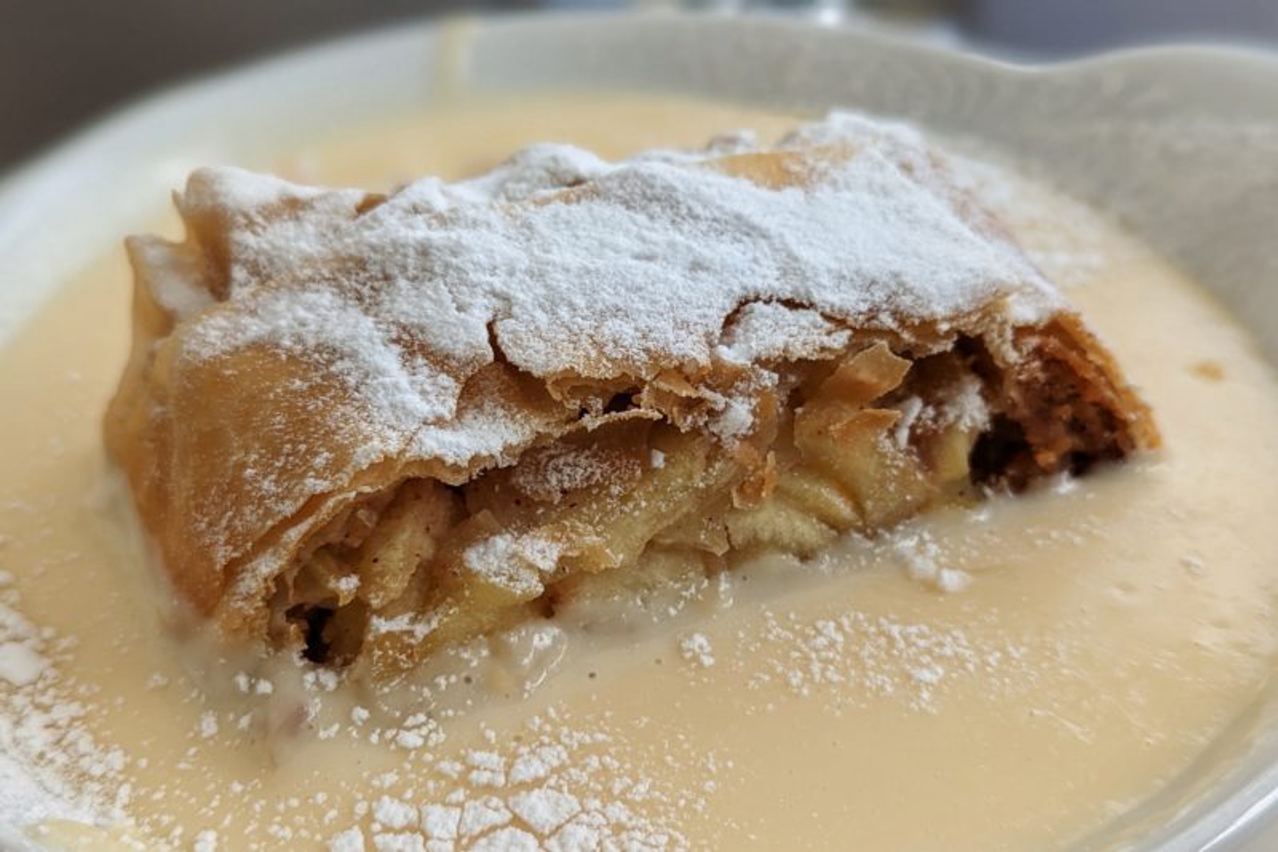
The photo places point (1197, 582) at a depth of 8.5 inches.
From where the picture was taken, point (805, 282) is about 8.4 inches away.
Relative to the camera, the dessert on plate at (577, 379) sits at a depth of 8.0 inches.
Point (1163, 181) appears at a camera distance of 10.9 inches.
In this image, the depth of point (1045, 232) is roughly 10.8 inches.
